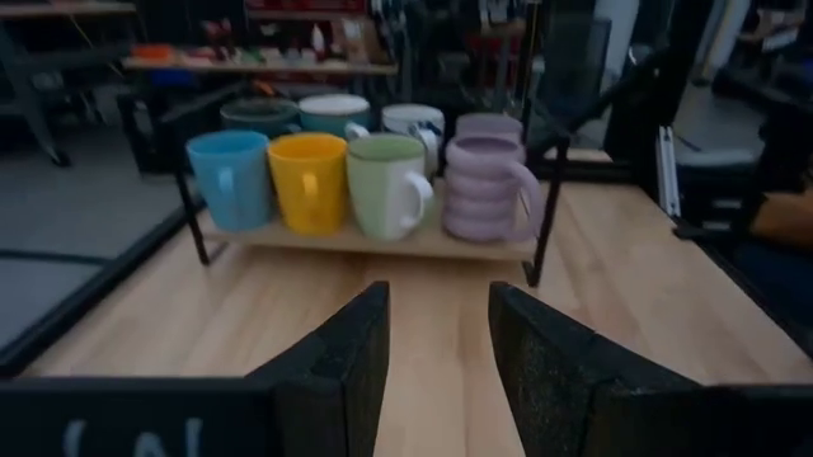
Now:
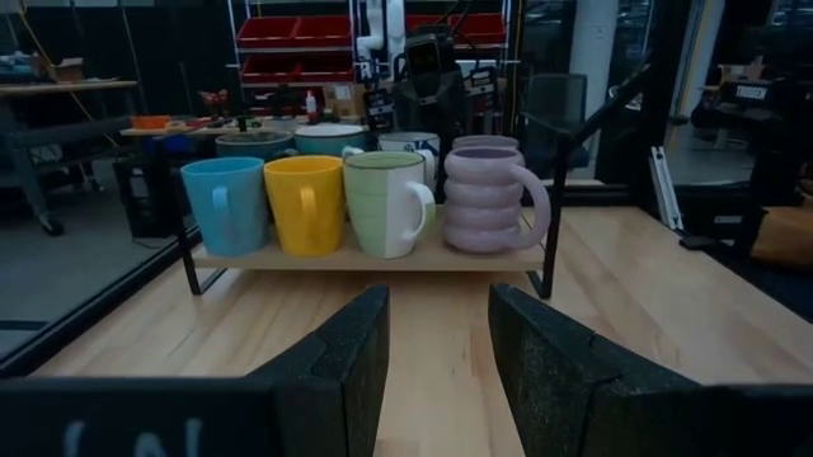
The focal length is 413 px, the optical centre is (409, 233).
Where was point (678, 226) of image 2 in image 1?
[676, 212]
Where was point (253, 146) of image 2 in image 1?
[258, 122]
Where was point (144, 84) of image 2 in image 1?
[143, 11]
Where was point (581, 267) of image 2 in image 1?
[573, 253]
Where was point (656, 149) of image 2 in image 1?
[664, 129]
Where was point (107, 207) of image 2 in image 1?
[112, 137]
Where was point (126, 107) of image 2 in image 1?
[126, 33]
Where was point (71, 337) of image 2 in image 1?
[92, 304]
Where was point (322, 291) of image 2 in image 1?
[324, 266]
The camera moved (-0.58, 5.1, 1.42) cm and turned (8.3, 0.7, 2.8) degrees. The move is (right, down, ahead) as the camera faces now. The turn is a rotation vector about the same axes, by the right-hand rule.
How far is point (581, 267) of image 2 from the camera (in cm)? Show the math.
Match in image 1: (573, 253)
Lens distortion: small
With the camera's turn undone = (573, 253) rotated by (-8.3, -0.7, -2.8) degrees = (572, 305)
Disparity in y = 305 − 267 = 38 px
Pixels from centre = 305 − 233 = 72 px
Depth = (focal length × move down − pixels from centre × move ahead) ÷ disparity = (413 × 5.1 − 72 × 1.42) ÷ 38 = (2106.3 − 102.24) ÷ 38 = 2004.06 ÷ 38 = 52.7 cm
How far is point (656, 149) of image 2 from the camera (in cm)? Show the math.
Match in image 1: (664, 129)
Lens distortion: small
With the camera's turn undone = (664, 129) rotated by (-8.3, -0.7, -2.8) degrees = (647, 180)
Disparity in y = 180 − 149 = 31 px
Pixels from centre = 180 − 233 = -53 px
Depth = (focal length × move down − pixels from centre × move ahead) ÷ disparity = (413 × 5.1 − (-53) × 1.42) ÷ 31 = (2106.3 − (-75.26)) ÷ 31 = 2181.56 ÷ 31 = 70.4 cm
